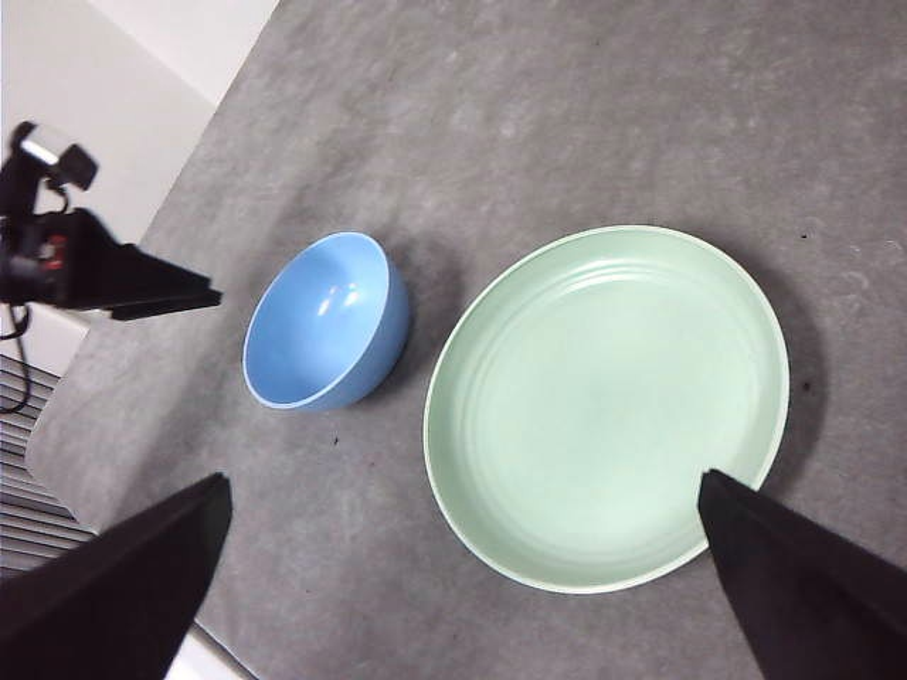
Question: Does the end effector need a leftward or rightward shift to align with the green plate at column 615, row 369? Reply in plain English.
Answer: Relative to the end effector, the green plate falls on the right.

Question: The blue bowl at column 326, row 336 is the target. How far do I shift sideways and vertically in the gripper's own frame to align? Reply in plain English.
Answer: In the gripper's own frame, pointing the fingers straight at the blue bowl at column 326, row 336 calls for a shift of 10.7 cm to the left and 10.6 cm down.

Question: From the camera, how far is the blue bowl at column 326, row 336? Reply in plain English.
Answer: The blue bowl sits 49.5 cm from the camera.

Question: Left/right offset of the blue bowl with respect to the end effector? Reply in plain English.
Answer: To be in line with the blue bowl, the fingertips should slide 10.7 cm to the left.

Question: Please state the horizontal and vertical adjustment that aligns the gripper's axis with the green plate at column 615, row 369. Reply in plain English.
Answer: To line the gripper up with the green plate at column 615, row 369 in its own frame, it should move 8.2 cm to the right and 7.0 cm down.

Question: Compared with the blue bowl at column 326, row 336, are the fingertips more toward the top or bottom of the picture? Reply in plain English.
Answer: The fingertips are nearer the bottom of the picture than the blue bowl at column 326, row 336.

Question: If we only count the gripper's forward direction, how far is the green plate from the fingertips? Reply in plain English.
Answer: Depth-wise, along the approach, the green plate lies in front of the fingers by 21.4 cm.

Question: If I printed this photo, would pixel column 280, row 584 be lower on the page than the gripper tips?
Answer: Yes.

